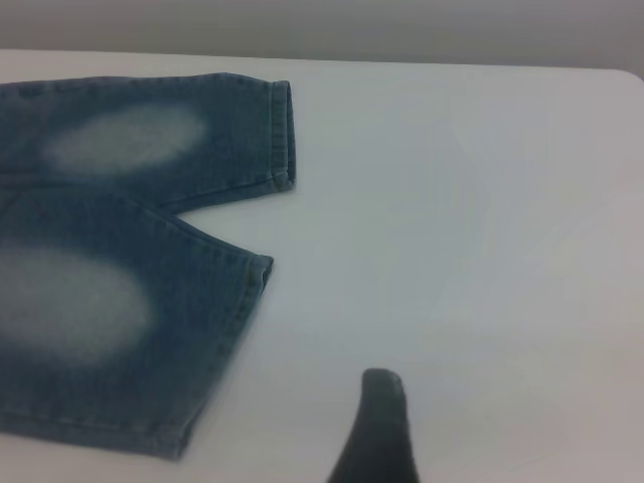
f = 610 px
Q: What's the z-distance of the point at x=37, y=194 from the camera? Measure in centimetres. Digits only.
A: 60.0
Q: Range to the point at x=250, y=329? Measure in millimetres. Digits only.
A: 504
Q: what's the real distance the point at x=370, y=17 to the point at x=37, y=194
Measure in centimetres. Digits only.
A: 45.3
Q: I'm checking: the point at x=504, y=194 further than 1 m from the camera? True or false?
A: False
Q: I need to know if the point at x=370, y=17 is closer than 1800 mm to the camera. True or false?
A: True
